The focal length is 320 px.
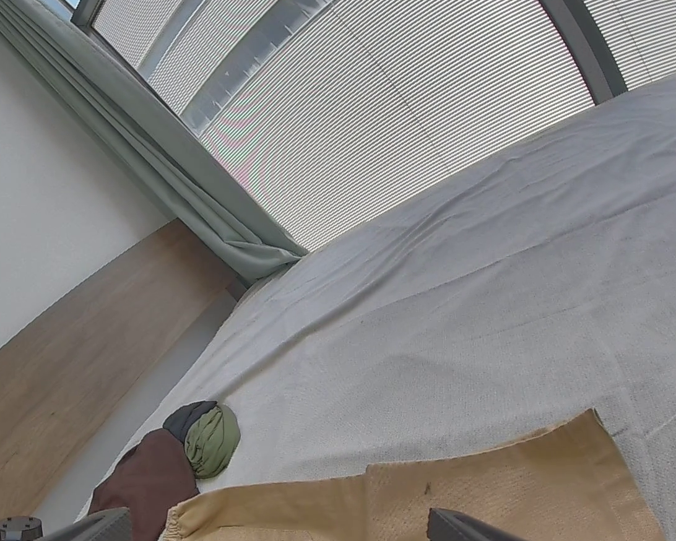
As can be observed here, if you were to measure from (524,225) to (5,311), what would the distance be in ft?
4.309

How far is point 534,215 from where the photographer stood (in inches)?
19.97

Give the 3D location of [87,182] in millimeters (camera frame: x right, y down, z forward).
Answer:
(-1008, -429, 1107)

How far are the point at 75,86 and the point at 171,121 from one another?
0.527m

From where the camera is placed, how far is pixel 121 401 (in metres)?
0.805

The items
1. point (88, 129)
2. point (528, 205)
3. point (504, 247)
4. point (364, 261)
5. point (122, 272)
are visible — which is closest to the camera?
point (504, 247)

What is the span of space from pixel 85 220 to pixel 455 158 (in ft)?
4.527

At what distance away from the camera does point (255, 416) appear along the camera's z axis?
47.8 cm

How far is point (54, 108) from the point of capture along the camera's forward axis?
1.126 meters

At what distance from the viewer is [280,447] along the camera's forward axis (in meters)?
0.373

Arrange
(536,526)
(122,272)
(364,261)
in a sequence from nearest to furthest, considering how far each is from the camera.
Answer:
1. (536,526)
2. (364,261)
3. (122,272)

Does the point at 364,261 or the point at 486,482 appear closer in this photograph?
the point at 486,482

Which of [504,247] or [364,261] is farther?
[364,261]

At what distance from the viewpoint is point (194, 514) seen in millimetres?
263

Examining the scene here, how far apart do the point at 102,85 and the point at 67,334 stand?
41.61 inches

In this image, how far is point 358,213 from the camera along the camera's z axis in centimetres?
129.2

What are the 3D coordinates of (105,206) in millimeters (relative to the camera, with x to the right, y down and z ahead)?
(-926, -312, 1125)

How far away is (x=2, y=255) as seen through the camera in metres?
0.719

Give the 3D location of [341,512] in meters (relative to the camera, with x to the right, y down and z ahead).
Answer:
(0.010, 0.198, 0.219)

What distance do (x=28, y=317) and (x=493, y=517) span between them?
119.1cm

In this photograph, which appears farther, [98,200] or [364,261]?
[98,200]

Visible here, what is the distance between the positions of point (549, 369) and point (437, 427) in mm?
114

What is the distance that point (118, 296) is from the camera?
0.971 meters
